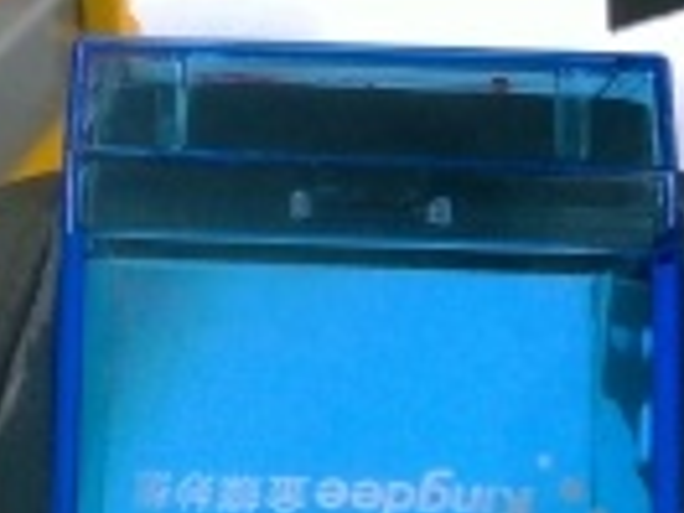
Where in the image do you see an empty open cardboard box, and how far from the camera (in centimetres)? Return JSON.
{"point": null, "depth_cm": null}
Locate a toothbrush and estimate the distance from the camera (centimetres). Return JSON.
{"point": null, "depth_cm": null}
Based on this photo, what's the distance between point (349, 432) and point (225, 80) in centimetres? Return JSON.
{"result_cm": 2.6}
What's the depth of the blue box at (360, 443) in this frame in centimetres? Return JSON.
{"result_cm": 7.8}
